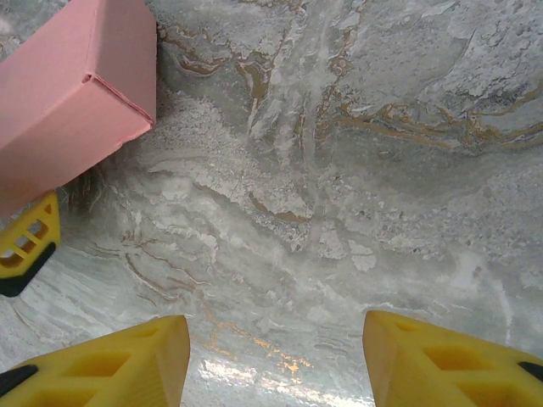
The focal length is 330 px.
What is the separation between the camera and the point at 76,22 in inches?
7.31

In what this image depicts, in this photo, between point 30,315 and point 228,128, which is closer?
point 228,128

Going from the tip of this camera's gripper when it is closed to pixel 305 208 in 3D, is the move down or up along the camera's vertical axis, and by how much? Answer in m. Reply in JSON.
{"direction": "up", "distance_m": 0.033}

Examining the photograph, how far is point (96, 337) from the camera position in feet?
0.777

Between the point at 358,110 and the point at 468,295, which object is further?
the point at 358,110

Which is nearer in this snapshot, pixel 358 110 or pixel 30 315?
pixel 358 110

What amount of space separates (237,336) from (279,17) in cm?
18.9

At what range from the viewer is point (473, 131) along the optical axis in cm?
15.1

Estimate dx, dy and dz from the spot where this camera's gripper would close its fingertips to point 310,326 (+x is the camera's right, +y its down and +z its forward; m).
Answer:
(0.019, 0.029, 0.081)

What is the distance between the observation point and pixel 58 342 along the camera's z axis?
252 millimetres

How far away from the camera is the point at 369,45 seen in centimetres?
17.3

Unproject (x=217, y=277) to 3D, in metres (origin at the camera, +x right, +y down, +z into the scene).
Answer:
(-0.033, 0.044, 0.199)

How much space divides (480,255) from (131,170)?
0.217 meters

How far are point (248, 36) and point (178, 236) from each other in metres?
0.133

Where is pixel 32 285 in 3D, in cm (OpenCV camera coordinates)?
(-19.7, 6.7, 27.0)

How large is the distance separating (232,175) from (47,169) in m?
0.109

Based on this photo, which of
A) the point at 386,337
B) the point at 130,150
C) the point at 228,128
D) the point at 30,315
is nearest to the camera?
the point at 386,337

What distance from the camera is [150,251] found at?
0.222 metres

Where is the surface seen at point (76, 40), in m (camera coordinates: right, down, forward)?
(-0.105, -0.088, 0.176)

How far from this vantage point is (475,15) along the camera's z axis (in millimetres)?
154

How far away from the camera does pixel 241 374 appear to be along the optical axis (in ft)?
0.619

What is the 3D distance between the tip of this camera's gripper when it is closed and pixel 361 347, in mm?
90

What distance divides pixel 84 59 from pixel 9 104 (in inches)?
2.86

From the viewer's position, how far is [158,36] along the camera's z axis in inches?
9.21

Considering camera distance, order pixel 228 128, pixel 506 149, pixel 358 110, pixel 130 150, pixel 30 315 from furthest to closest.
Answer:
1. pixel 30 315
2. pixel 130 150
3. pixel 228 128
4. pixel 358 110
5. pixel 506 149

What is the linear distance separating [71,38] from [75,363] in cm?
18.2

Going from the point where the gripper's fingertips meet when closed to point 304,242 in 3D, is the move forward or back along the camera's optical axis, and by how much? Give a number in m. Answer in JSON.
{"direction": "forward", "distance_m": 0.086}
